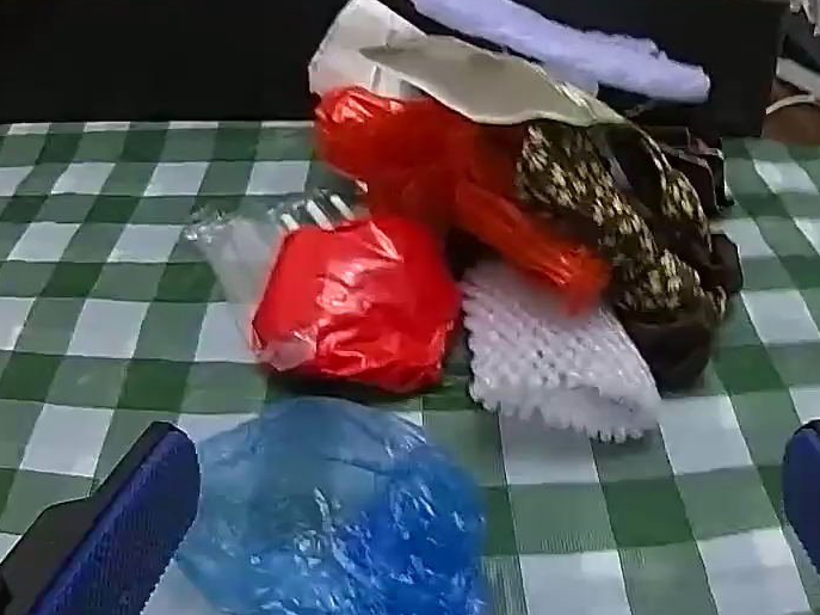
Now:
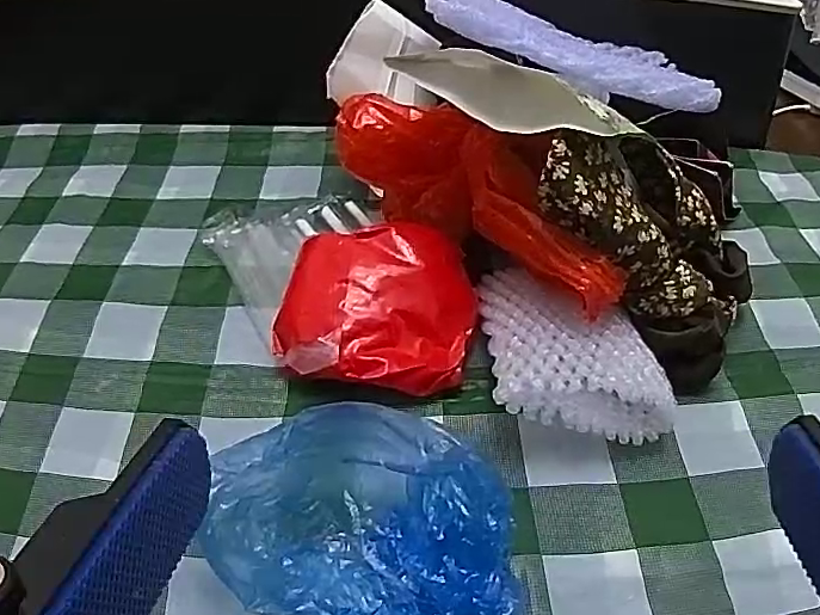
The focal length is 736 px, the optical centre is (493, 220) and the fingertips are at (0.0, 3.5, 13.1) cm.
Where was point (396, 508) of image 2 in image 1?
[366, 506]
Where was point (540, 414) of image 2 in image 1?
[518, 411]
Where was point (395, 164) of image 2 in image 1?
[375, 157]
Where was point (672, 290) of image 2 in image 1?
[657, 283]
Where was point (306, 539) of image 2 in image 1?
[274, 537]
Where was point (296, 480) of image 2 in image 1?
[264, 477]
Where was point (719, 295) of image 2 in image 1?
[706, 287]
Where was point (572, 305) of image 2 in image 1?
[554, 298]
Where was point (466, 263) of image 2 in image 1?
[447, 257]
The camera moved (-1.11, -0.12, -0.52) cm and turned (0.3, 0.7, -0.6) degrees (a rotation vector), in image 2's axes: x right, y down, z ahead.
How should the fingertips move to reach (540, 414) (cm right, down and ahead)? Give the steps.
Same point in image 1: (518, 411)
Lens distortion: small
With the camera's turn undone = (518, 411) rotated by (-0.3, -0.7, 0.6) degrees = (507, 415)
Parallax in x = 507 - 540 = -33 px
Pixels from centre = 507 - 493 = 14 px
Depth = (focal length * move right - pixels from centre * move ahead) / parallax = (736 * (-1.11) - 14 * (-0.52)) / (-33) = (-816.96 - (-7.28)) / (-33) = -809.68 / (-33) = 24.5 cm
Right of the camera = (x - centre x) * depth / focal length = (540 - 493) * 24.5 / 736 = 1.6 cm
Down from the camera = (y - centre y) * depth / focal length = (414 - 220) * 24.5 / 736 = 6.5 cm
Offset = (right, down, depth) - fingertips = (1.6, 6.5, 24.5) - (0.0, 3.5, 13.1) = (1.6, 3.0, 11.4) cm
Between the fingers? no
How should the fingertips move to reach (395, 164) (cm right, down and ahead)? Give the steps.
Same point in image 1: (375, 157)
Lens distortion: small
With the camera's turn undone = (375, 157) rotated by (-0.3, -0.7, 0.6) degrees = (366, 159)
Parallax in x = 366 - 395 = -29 px
Pixels from centre = 366 - 493 = -127 px
Depth = (focal length * move right - pixels from centre * move ahead) / parallax = (736 * (-1.11) - (-127) * (-0.52)) / (-29) = (-816.96 - 66.04) / (-29) = -883 / (-29) = 30.4 cm
Right of the camera = (x - centre x) * depth / focal length = (395 - 493) * 30.4 / 736 = -4.0 cm
Down from the camera = (y - centre y) * depth / focal length = (164 - 220) * 30.4 / 736 = -2.3 cm
Offset = (right, down, depth) - fingertips = (-4.0, -2.3, 30.4) - (0.0, 3.5, 13.1) = (-4.0, -5.8, 17.3) cm
Between the fingers? no
